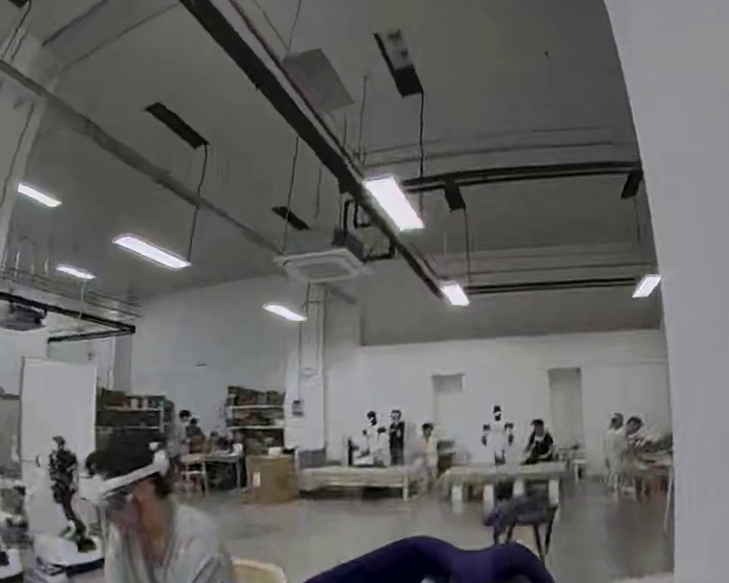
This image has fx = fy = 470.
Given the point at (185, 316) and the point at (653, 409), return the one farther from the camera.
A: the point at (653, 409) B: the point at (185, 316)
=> B
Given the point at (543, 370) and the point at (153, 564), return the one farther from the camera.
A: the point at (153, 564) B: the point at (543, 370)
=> B
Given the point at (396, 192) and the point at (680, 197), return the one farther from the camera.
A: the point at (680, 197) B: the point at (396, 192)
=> B
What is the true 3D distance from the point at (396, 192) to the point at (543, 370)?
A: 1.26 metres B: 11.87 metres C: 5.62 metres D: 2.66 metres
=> C
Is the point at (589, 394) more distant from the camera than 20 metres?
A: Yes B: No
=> B
